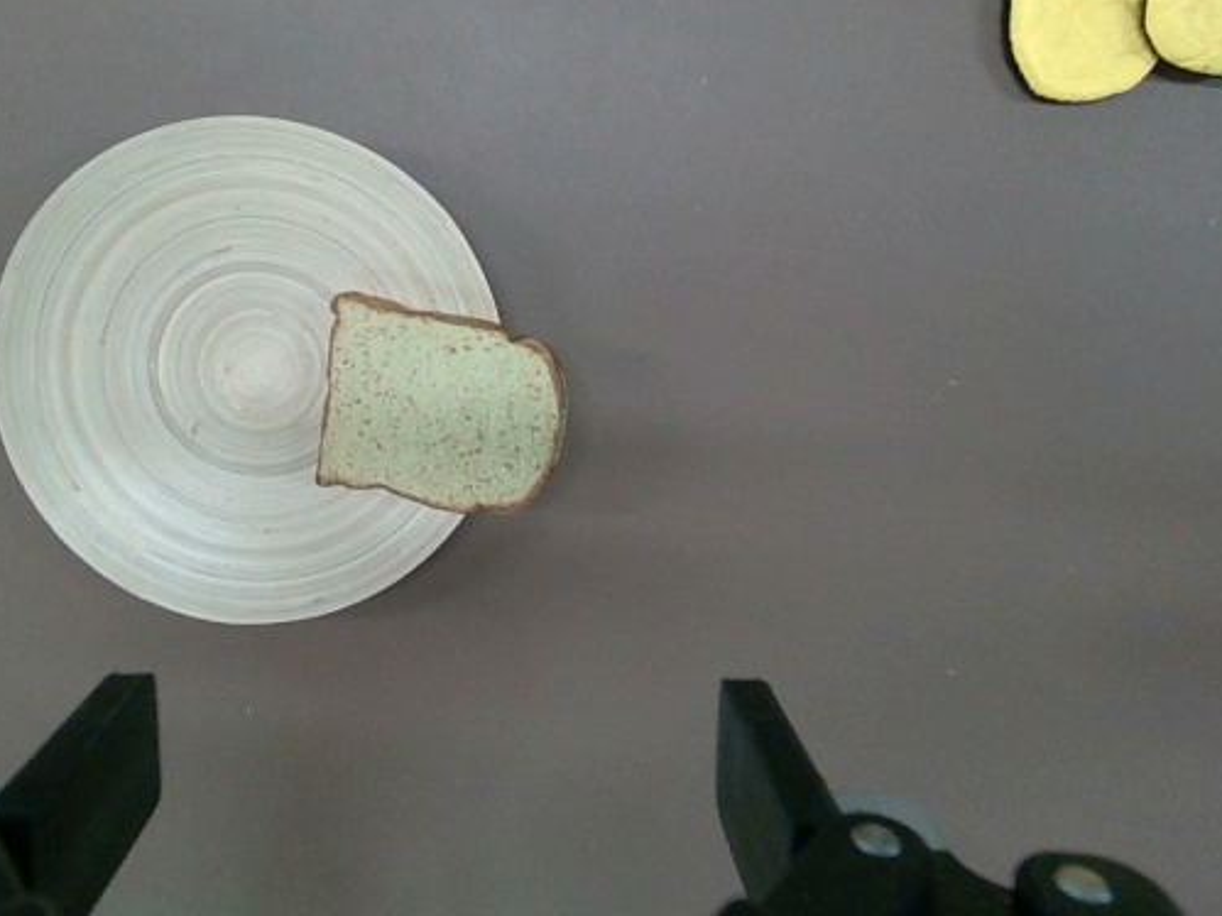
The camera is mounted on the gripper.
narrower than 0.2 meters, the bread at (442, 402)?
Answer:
yes
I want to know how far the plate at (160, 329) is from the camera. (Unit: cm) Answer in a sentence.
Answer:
The plate at (160, 329) appears at a camera distance of 57.3 centimeters.
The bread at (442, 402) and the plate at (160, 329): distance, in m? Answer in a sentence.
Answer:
The bread at (442, 402) and the plate at (160, 329) sit about 0.180 meters from each other.
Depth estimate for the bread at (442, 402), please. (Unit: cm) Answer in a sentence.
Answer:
The bread at (442, 402) sits 54.1 centimeters from the camera.
